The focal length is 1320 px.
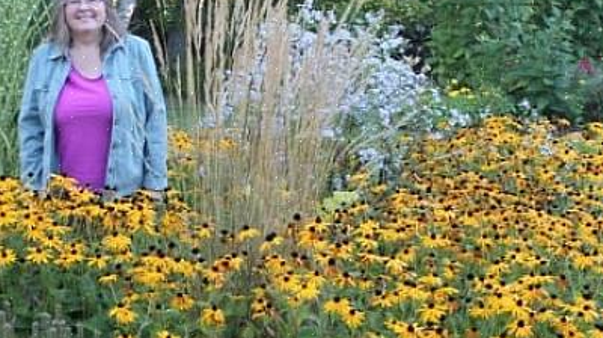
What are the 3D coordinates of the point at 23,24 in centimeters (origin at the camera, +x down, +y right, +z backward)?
(-61, -118, -559)

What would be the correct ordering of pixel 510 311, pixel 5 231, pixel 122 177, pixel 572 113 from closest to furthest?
pixel 510 311 < pixel 5 231 < pixel 122 177 < pixel 572 113

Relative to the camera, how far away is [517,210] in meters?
4.32

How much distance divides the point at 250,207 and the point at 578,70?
6384mm

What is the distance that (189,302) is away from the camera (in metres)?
3.46

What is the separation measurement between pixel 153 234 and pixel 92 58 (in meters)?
1.11

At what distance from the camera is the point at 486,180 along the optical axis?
5113mm

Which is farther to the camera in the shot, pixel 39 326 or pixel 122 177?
pixel 122 177

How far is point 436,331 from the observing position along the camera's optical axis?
331cm

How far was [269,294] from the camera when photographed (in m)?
3.65

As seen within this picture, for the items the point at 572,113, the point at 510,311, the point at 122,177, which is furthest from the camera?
the point at 572,113

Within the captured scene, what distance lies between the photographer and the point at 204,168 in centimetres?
458

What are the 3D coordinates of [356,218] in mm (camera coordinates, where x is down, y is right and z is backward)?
(160, 179, -4311)

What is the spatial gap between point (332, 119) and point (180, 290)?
1.59 metres

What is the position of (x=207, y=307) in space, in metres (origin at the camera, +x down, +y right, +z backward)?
(0.37, -0.25, -3.51)

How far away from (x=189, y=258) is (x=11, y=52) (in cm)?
201

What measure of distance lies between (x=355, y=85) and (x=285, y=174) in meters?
1.57

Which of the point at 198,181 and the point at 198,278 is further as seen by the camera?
the point at 198,181

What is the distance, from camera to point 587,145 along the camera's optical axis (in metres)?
5.78

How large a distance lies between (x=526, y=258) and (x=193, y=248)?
1.02m

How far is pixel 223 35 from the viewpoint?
185 inches

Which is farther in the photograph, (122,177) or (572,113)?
(572,113)

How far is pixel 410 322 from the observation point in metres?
3.42
